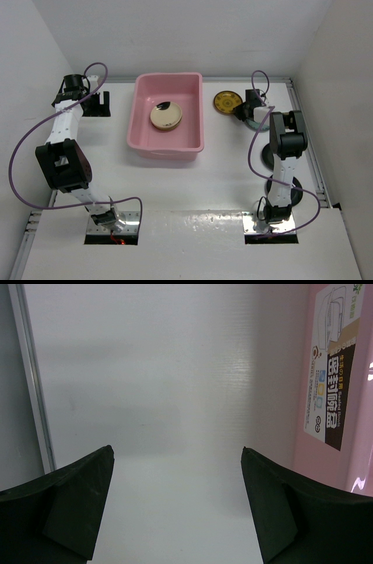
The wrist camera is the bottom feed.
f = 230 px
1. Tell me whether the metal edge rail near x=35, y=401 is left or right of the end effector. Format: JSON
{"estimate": "left"}
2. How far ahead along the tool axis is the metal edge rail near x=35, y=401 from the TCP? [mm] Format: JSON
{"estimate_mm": 140}
